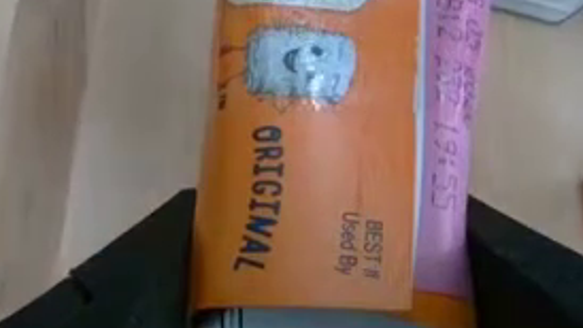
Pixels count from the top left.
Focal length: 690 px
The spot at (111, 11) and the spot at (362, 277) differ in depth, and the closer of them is the spot at (362, 277).
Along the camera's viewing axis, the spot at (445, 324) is 8.5cm out.
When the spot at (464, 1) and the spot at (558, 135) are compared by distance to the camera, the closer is the spot at (464, 1).
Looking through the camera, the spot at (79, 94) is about 36.4cm away.
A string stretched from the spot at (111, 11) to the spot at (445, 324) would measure 33.4cm.
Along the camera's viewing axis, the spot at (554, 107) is 24.9cm out.
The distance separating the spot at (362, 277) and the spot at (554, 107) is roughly 19.1cm.
